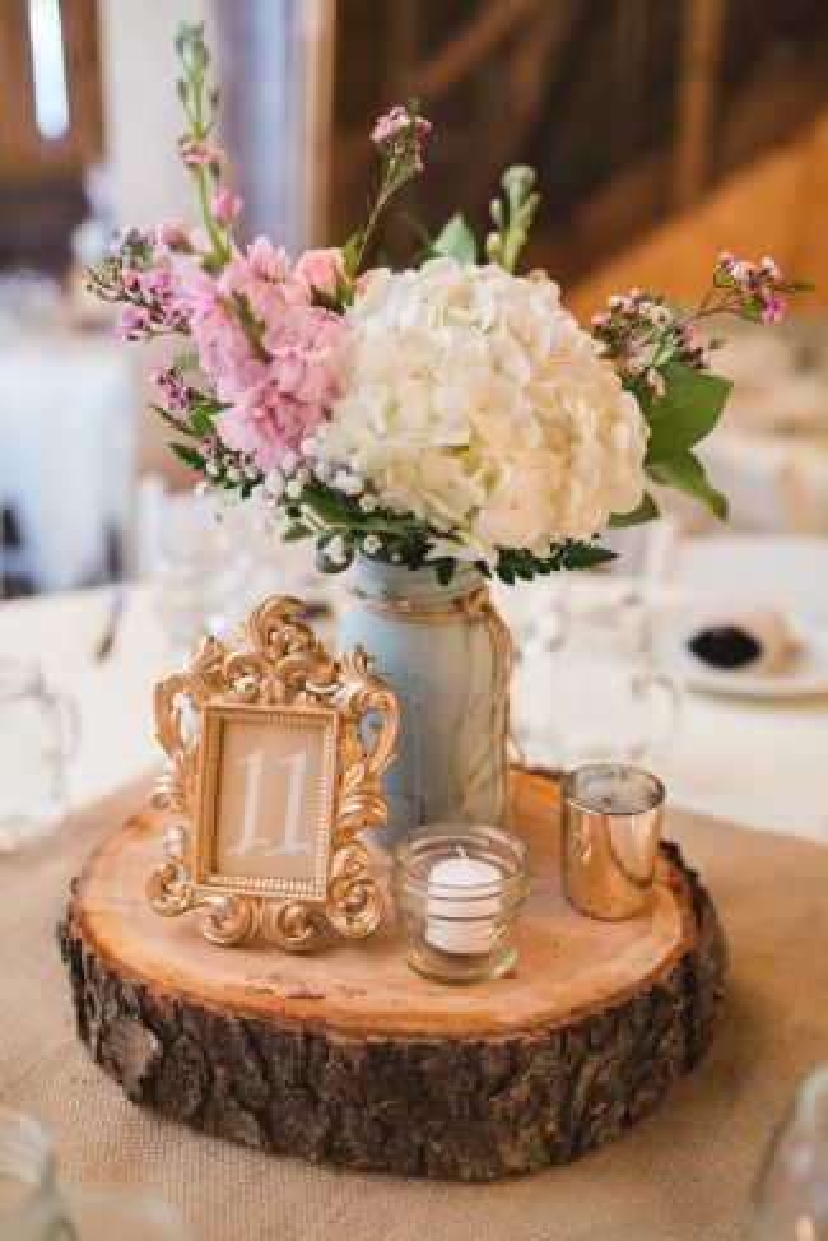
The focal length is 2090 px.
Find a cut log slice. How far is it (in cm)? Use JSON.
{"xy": [401, 1025], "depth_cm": 91.2}
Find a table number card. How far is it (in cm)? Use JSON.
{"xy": [271, 786], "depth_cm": 96.4}
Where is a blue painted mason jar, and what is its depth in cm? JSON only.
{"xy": [436, 691], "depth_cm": 100.1}
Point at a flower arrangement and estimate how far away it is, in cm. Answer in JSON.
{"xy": [421, 373], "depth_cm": 89.8}
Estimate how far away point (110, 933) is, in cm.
98.3
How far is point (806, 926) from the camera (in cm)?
108.5
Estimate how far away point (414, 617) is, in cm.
99.7
